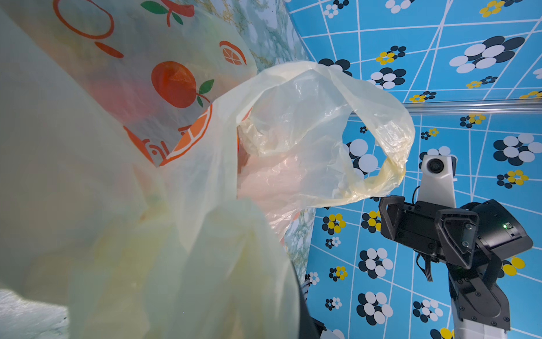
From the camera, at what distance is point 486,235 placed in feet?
0.924

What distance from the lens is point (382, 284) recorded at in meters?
0.705

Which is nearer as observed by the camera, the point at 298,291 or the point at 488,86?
the point at 298,291

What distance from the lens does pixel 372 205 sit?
2.526 ft

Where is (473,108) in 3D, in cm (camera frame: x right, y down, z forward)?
(73.3, -20.5, 64.8)

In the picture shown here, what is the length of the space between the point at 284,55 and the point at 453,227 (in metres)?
0.461

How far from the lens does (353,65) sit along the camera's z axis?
2.091 ft

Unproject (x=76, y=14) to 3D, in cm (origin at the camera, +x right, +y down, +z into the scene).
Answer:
(-14.6, -10.9, 14.9)

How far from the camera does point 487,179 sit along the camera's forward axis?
2.003 feet

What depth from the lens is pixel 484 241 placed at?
28.4 centimetres

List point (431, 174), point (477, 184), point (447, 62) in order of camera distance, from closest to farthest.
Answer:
point (431, 174), point (447, 62), point (477, 184)

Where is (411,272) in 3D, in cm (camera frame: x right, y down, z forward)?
(49.3, 33.5, 67.0)

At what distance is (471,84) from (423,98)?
0.137 meters

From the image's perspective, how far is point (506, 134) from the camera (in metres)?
0.604

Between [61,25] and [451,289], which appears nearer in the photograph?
[61,25]

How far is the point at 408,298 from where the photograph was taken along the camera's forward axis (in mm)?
662

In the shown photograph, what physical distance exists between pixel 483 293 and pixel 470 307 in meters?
0.027

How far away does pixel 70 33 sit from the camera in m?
0.147

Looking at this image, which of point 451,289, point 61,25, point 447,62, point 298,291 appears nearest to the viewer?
point 298,291

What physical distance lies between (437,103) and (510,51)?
0.818 ft

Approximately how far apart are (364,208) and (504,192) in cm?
42.2

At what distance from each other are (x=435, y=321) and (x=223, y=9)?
0.972 m

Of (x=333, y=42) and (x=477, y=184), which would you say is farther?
(x=477, y=184)
